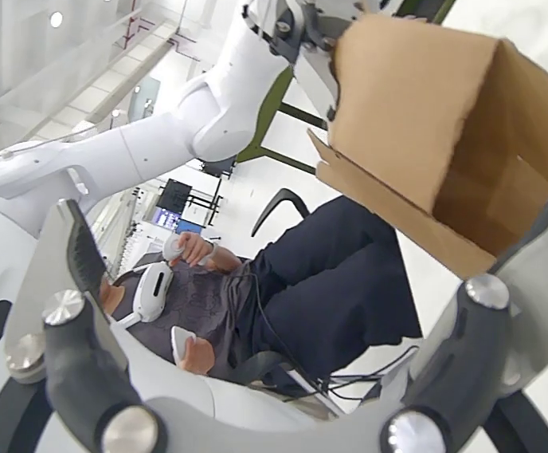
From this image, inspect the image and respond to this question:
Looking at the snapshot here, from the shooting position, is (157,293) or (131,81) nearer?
(157,293)

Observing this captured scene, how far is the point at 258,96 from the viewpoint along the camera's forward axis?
486 mm

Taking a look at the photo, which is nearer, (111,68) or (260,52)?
(260,52)

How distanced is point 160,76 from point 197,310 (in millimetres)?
6377

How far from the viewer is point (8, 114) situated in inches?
201.56

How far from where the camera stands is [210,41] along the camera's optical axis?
671.7 centimetres

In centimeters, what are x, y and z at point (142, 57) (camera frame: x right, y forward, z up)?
(-239.3, 639.7, 297.8)

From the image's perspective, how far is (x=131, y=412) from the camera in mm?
62

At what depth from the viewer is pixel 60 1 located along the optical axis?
5.071 meters

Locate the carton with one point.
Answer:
(407,105)

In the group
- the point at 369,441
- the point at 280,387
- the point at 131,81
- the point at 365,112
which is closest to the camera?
the point at 369,441

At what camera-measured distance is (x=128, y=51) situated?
6.464 metres

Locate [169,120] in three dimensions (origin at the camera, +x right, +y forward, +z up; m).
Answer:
(-0.159, 0.545, 0.156)

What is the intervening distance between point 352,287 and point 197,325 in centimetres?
45.9

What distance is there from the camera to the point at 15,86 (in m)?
5.133

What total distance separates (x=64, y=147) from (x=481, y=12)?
59.5cm

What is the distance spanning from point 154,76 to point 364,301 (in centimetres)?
673.2

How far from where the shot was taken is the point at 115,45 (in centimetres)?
647.6
